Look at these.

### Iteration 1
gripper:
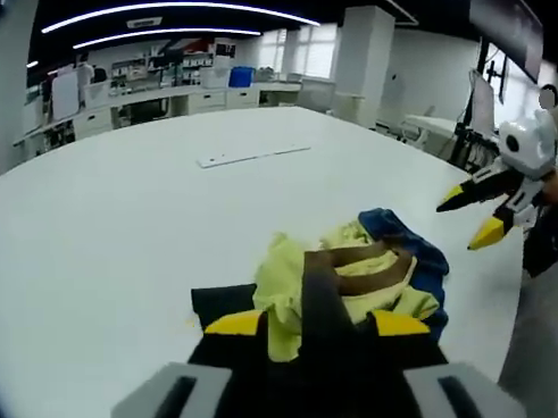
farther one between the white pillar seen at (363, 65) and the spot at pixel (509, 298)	the white pillar seen at (363, 65)
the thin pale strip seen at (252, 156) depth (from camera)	543 mm
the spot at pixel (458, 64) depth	3118 mm
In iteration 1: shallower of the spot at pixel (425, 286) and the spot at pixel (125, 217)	the spot at pixel (425, 286)

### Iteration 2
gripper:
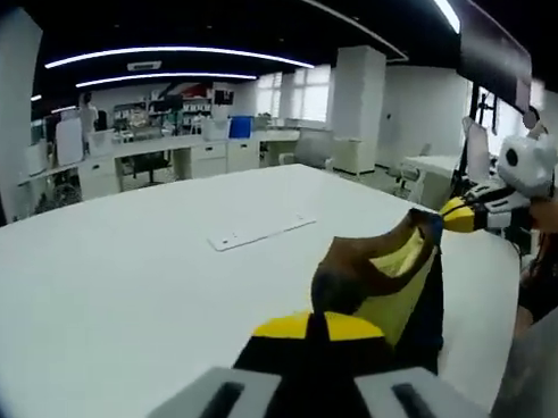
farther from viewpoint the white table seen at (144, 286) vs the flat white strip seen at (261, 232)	the flat white strip
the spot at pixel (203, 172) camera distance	2372 mm
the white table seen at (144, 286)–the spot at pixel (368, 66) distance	4774 mm
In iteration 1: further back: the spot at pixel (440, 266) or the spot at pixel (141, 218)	the spot at pixel (141, 218)
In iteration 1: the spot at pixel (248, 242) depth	298 mm
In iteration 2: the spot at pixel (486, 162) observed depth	792 mm
